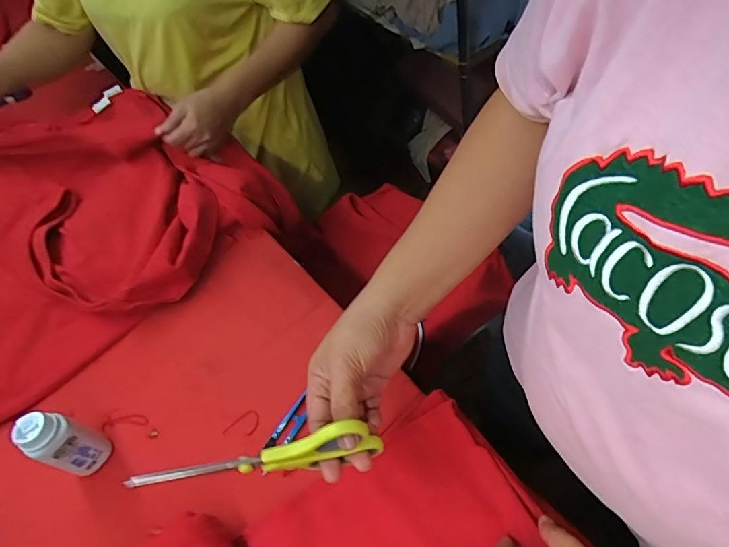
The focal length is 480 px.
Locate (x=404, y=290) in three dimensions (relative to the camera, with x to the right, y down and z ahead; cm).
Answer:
(3.6, 1.4, 41.2)

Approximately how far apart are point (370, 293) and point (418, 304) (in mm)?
44

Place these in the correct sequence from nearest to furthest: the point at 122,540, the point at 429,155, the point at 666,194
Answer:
the point at 666,194 < the point at 122,540 < the point at 429,155

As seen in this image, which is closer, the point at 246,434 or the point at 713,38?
the point at 713,38

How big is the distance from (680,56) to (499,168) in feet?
0.745

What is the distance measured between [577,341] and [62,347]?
2.098 ft

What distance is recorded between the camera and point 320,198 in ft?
3.623

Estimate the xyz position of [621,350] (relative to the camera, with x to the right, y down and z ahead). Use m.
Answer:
(0.131, 0.039, 0.232)

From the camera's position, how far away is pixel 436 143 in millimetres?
1779

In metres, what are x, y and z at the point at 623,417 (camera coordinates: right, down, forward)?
(0.149, 0.082, 0.262)

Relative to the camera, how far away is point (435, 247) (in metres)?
0.412

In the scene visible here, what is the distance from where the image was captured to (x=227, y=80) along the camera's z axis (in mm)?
748

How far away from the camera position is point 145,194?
76.5 cm

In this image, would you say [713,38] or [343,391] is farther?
[343,391]

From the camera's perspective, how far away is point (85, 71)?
1104mm

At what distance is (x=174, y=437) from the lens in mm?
569

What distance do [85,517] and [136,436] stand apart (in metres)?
0.088

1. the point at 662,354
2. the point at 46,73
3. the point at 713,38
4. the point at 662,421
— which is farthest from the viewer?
the point at 46,73

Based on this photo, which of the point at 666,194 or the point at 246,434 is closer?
the point at 666,194

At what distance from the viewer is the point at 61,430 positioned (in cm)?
50.2

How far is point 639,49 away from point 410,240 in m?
0.250

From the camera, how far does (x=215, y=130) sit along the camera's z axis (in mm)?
741

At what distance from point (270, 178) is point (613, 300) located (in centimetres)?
62.6
